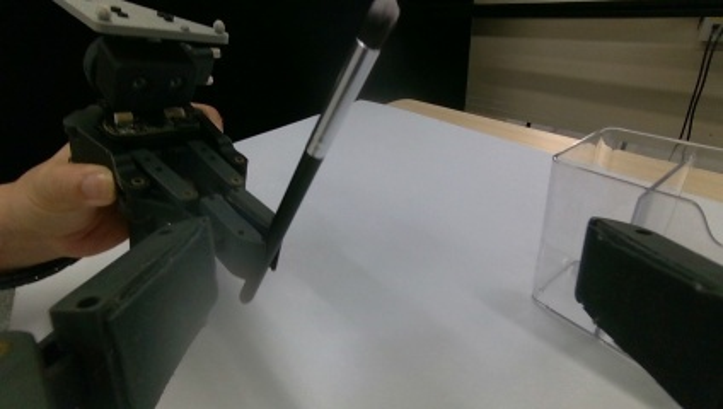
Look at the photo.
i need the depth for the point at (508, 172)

About 15.0 inches.

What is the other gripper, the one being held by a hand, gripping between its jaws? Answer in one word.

Brush

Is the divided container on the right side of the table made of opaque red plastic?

No, the container on the right is clear and see-through.

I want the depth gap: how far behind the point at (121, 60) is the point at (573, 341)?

About 1.6 inches.

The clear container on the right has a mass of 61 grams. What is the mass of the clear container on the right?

The clear container has a mass of 61 grams.

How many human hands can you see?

Just one

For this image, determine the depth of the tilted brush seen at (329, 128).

About 4.5 inches.

